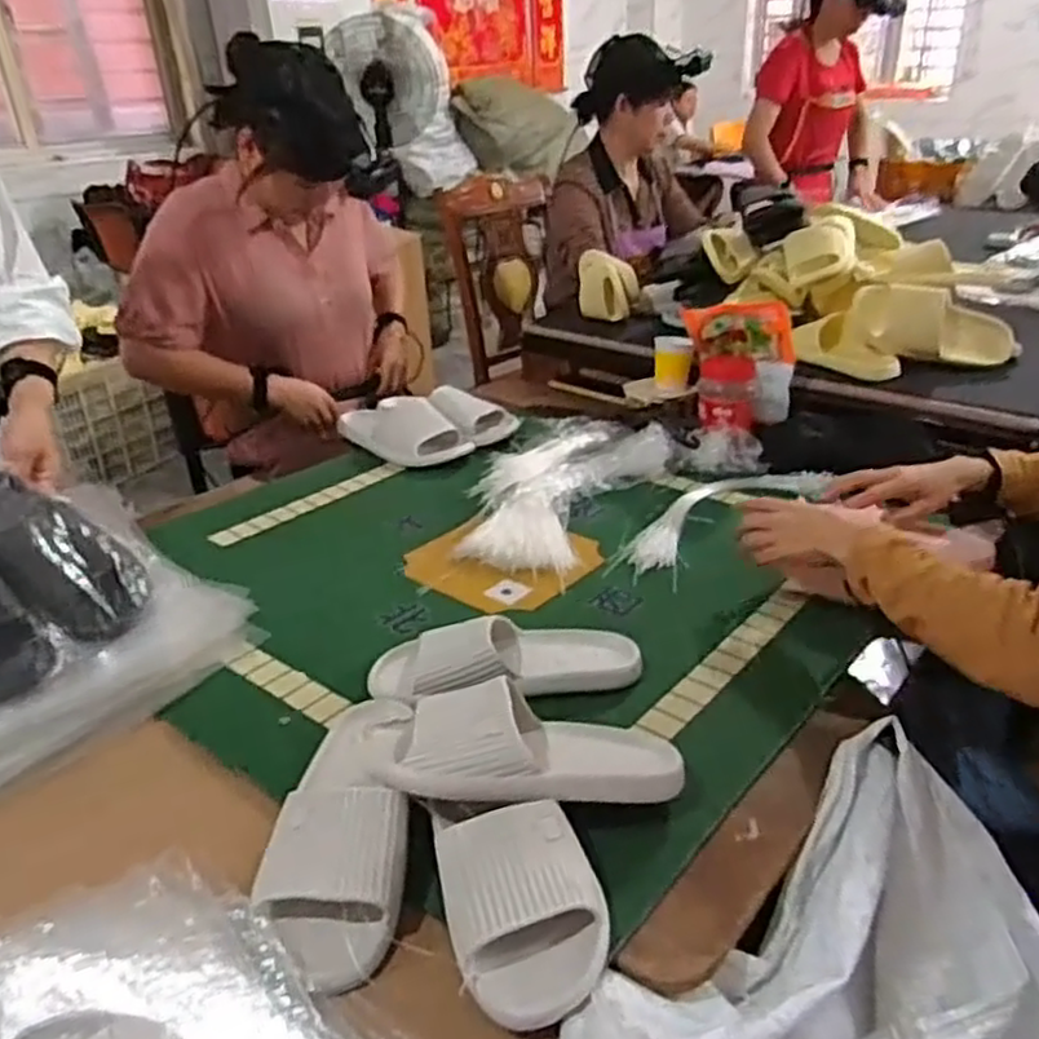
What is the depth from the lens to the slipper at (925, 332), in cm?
149.4
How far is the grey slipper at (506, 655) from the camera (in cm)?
87.4
